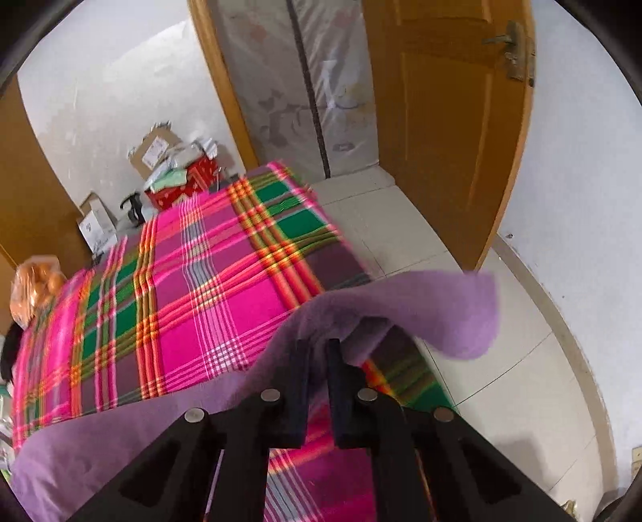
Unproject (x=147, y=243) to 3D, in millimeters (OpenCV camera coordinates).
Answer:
(-214, -47, 251)

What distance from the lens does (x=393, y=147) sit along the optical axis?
1.228 meters

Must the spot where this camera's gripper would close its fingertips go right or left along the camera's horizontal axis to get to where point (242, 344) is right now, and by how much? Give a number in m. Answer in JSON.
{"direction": "left", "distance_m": 0.050}

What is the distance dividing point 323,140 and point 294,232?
138.5 cm

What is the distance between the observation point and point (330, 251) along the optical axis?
185 millimetres

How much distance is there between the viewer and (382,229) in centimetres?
118.4

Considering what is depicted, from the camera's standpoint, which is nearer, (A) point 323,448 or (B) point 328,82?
(A) point 323,448

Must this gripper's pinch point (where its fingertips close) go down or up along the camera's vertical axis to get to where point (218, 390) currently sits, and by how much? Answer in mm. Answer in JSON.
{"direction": "down", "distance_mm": 31}

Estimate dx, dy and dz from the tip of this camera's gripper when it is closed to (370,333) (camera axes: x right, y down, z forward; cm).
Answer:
(2.8, -0.8, 0.4)

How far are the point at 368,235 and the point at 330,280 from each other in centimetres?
106.2

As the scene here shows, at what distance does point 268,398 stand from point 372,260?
105.4 cm

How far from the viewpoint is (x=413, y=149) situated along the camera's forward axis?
40.80 inches

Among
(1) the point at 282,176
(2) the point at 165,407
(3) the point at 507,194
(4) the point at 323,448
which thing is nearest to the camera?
(4) the point at 323,448

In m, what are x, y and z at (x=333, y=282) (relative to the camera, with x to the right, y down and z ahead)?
(0.010, 0.000, 0.167)

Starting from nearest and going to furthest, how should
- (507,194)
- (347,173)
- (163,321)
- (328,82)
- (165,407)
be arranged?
(165,407), (163,321), (507,194), (328,82), (347,173)

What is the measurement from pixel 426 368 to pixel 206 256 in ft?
0.650

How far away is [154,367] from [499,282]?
3.894 feet

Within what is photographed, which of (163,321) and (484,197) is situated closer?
(163,321)

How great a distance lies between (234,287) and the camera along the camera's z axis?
0.181 m

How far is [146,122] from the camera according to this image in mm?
702

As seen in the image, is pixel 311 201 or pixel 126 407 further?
pixel 311 201

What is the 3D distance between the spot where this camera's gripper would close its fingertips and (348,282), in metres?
0.054

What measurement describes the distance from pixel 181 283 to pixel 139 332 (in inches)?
2.41

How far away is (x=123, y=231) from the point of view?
2.977ft

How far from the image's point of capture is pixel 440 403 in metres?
0.107

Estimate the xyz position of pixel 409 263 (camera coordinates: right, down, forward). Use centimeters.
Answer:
(40.3, -7.9, 103.6)

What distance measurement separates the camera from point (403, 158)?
3.854 feet
